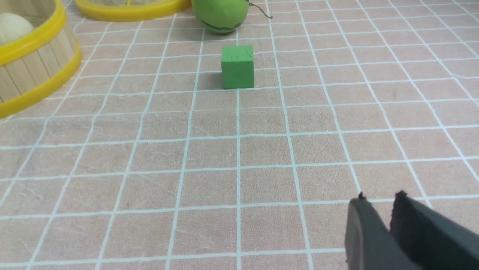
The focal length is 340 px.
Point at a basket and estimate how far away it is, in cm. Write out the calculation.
Pixel: (109, 11)
Edge pixels: (80, 11), (182, 11)
Size in the image = 182 - 80 = 102 px
Physical size ~ 16.0 cm
Distance from the camera = focal length * physical size / size in the image = 340 * 16.0 / 102 = 53.3 cm
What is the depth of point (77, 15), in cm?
54.4
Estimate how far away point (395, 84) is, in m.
0.38
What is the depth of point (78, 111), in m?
0.36
